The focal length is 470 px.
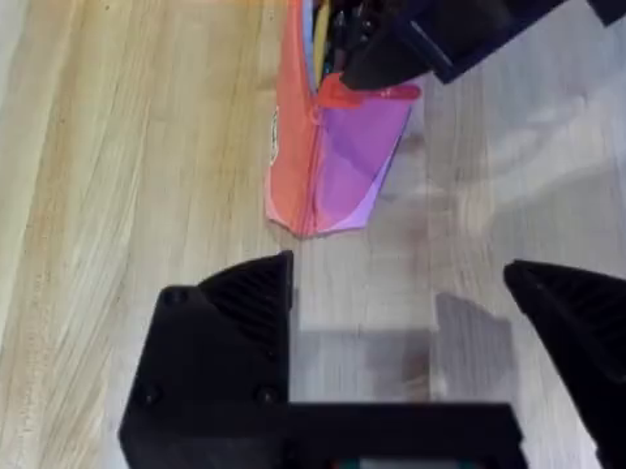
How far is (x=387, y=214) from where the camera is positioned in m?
0.359

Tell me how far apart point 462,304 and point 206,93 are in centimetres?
26.6

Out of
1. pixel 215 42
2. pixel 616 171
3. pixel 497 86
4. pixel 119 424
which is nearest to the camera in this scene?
pixel 119 424

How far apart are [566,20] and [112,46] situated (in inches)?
15.21

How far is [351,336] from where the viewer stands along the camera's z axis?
0.336 meters

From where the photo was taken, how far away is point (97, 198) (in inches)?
15.05

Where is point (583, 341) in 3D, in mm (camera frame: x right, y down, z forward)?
(90, 36, 161)

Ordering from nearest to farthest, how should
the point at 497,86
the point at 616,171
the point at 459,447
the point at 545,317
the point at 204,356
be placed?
1. the point at 459,447
2. the point at 204,356
3. the point at 545,317
4. the point at 616,171
5. the point at 497,86

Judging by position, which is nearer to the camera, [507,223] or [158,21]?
[507,223]

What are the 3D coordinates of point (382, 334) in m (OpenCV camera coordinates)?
(0.049, 0.070, 0.335)

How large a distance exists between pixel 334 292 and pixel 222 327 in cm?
20.5

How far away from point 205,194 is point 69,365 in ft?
0.536

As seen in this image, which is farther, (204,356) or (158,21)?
(158,21)

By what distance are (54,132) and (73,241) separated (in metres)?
0.104

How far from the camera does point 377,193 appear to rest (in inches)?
14.06

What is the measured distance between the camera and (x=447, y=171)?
1.198 feet

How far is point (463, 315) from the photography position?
334mm

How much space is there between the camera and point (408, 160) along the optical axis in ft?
1.214

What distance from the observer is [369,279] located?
1.137 ft

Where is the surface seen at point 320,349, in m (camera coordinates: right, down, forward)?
(0.005, 0.082, 0.335)

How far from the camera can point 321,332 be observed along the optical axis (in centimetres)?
33.8

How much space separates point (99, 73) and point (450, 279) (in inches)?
13.58
